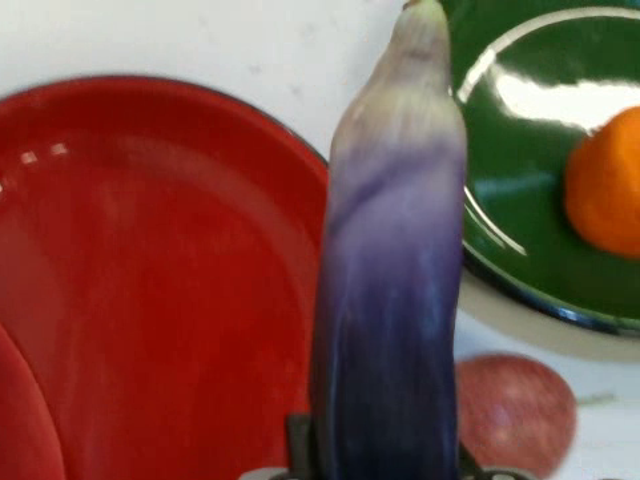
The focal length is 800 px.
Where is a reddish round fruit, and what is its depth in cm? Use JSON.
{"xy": [519, 414], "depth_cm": 30.1}
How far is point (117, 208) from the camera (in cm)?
38.6
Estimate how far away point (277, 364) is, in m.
0.355
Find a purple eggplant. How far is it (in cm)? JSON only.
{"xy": [389, 334], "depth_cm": 14.0}
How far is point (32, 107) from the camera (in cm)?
37.4
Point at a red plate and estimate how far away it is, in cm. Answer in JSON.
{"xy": [155, 266], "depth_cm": 37.6}
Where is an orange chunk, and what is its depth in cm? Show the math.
Location: (608, 180)
Edge pixels: (604, 126), (604, 250)
Size in the image = 250 - 126 = 124 px
Actual size ≈ 5.3 cm
Distance = focal length · actual size / size in the image = 800 · 5.3 / 124 = 34.2 cm
